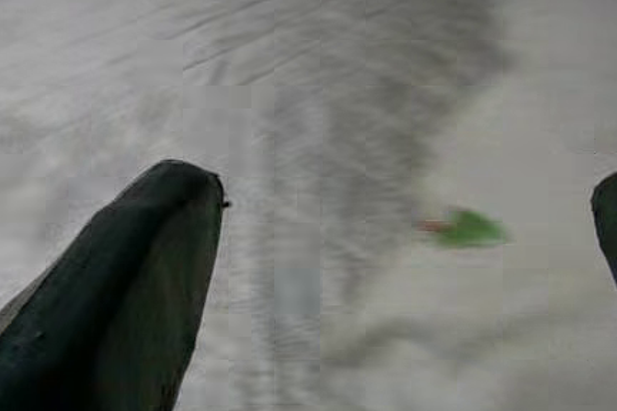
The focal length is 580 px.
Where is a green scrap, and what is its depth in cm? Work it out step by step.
Position in the image: (469, 229)
Edges: (424, 229), (502, 229)
Apparent span = 502 - 424 = 78 px
Physical span ≈ 5.5 cm
Distance = focal length * physical span / apparent span = 580 * 5.5 / 78 = 40.9 cm
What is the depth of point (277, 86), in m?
0.786
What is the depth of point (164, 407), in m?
0.080
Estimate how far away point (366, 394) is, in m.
0.397
